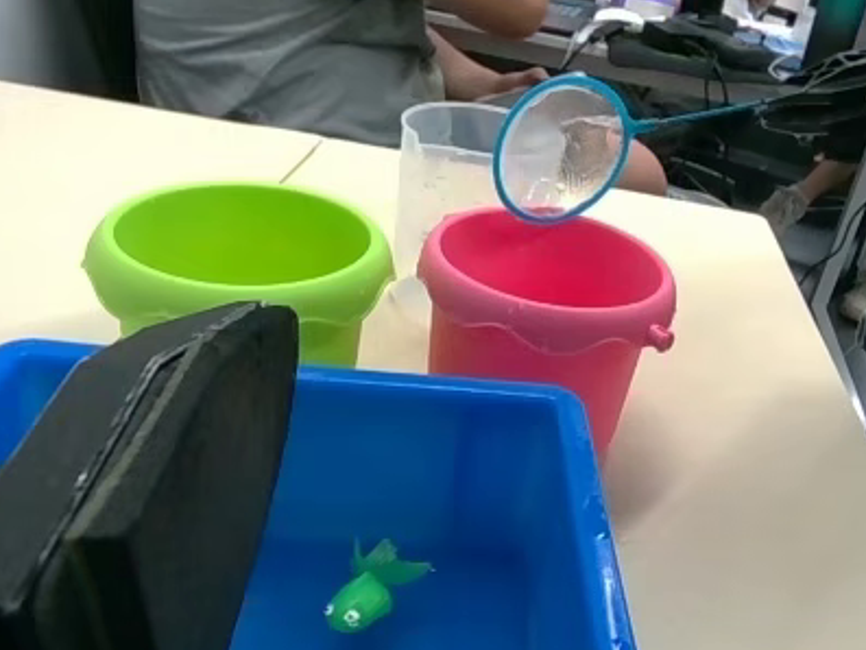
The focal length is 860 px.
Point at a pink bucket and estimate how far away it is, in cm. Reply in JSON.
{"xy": [585, 273], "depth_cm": 41.4}
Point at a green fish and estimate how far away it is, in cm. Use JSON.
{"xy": [363, 603], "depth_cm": 26.3}
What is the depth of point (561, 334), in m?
0.332
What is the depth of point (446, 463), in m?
0.295
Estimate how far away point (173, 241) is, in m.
0.366
